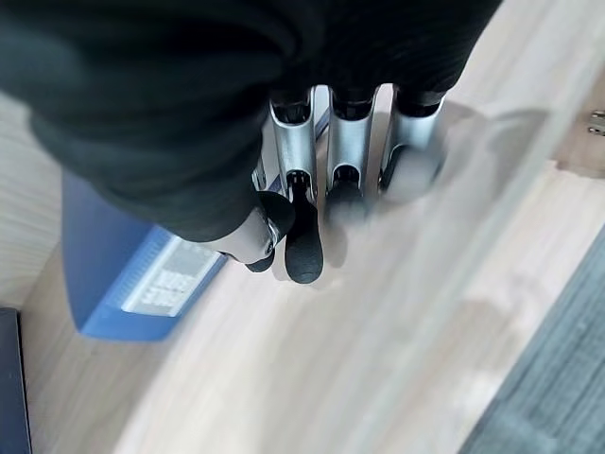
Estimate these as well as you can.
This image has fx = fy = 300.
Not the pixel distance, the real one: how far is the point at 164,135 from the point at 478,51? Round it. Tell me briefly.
Roughly 15 cm.
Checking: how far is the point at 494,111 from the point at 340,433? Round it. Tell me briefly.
14 cm
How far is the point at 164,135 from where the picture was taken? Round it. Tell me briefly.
5 cm.
